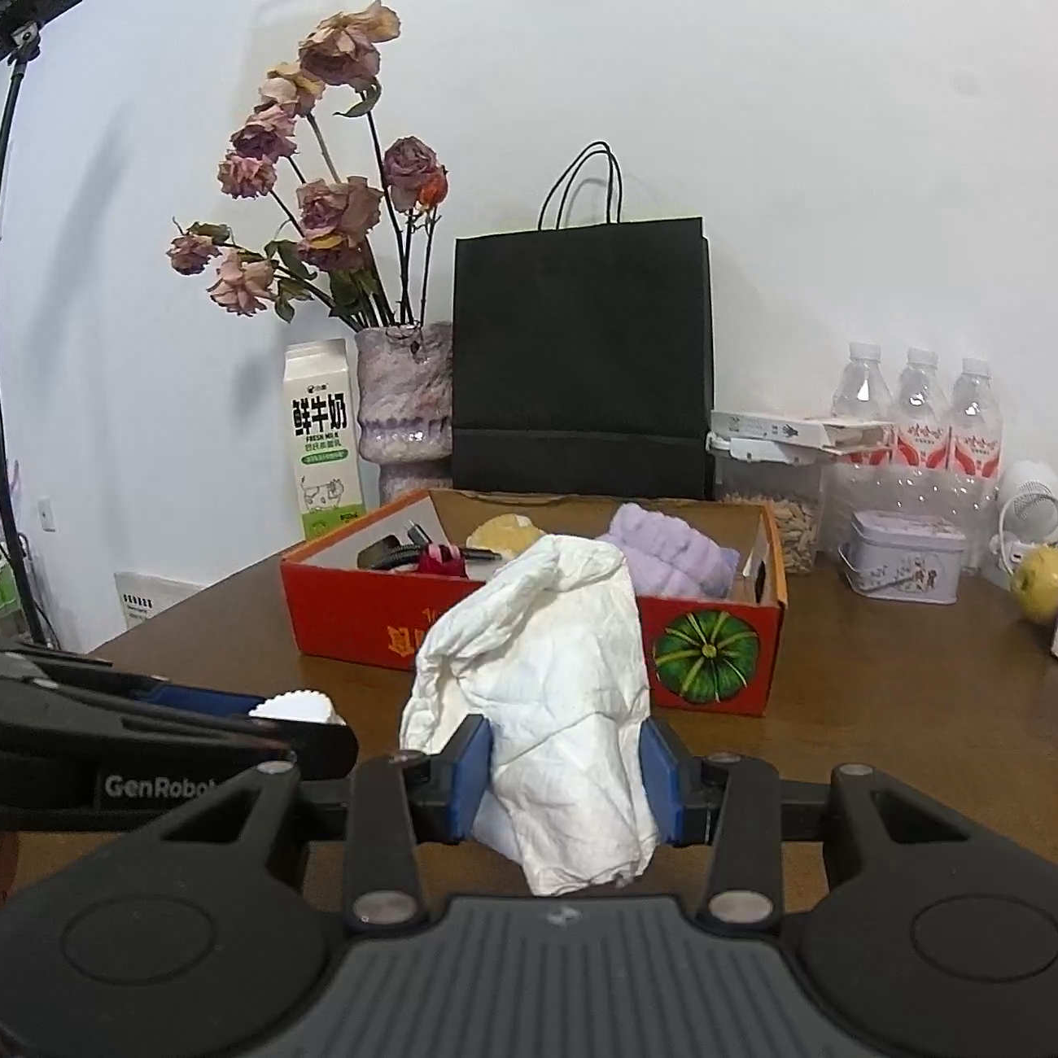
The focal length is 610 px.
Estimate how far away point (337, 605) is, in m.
0.383
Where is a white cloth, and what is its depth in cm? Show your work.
Location: (539, 652)
Edge pixels: (401, 724), (649, 709)
Span in pixels = √((649 - 401)² + (724 - 709)²) = 248 px
Physical span ≈ 6.8 cm
Depth = focal length × physical span / span in pixels = 610 × 6.8 / 248 = 16.7 cm
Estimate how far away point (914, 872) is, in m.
0.056
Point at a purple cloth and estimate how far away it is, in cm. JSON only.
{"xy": [675, 560], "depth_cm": 36.1}
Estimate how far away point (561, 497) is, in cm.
55.2
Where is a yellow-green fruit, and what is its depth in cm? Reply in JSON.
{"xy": [1045, 570], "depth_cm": 39.4}
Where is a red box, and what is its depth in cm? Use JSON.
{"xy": [710, 652], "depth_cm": 32.3}
